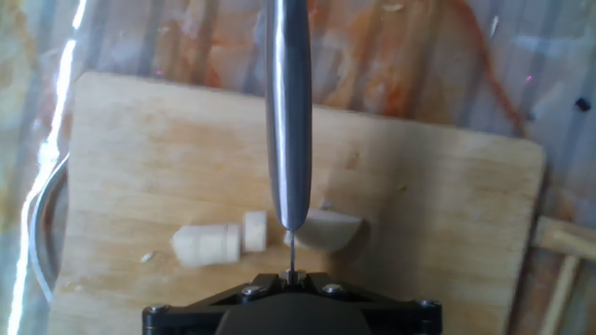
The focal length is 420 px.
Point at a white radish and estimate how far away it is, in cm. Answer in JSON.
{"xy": [326, 233], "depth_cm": 29.7}
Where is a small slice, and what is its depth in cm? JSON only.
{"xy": [206, 245], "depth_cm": 27.4}
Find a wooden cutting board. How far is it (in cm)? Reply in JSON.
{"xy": [440, 182], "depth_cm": 29.4}
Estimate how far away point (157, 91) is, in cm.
29.5
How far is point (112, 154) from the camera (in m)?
0.300
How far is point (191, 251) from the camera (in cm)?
27.5
